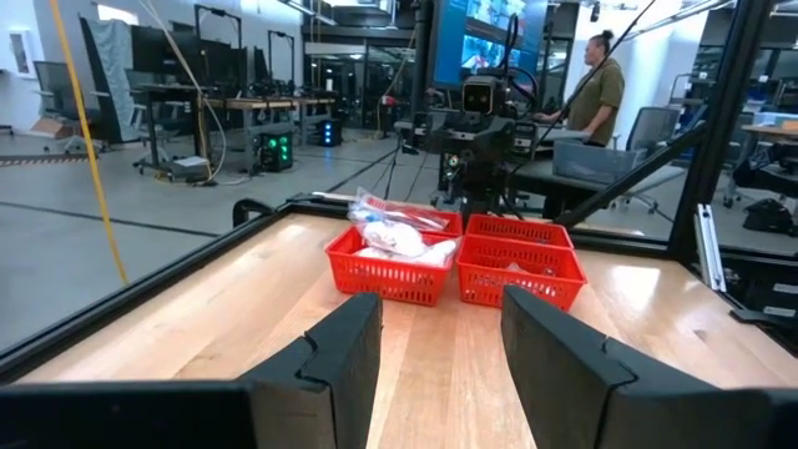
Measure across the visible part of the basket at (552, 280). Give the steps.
Real span ≈ 14.1 cm
Opposite edges: (458, 267), (582, 284)
Span in the image = sqrt((582 - 458)^2 + (284 - 267)^2) = 125 px
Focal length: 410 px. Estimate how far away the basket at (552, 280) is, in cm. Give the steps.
Depth = focal length * real span / span in the image = 410 * 14.1 / 125 = 46.2 cm
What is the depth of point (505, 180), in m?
0.705
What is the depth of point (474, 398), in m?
0.349
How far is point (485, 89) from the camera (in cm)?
56.9
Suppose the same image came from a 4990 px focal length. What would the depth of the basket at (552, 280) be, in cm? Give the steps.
Depth = focal length * real span / span in the image = 4990 * 14.1 / 125 = 562.9 cm
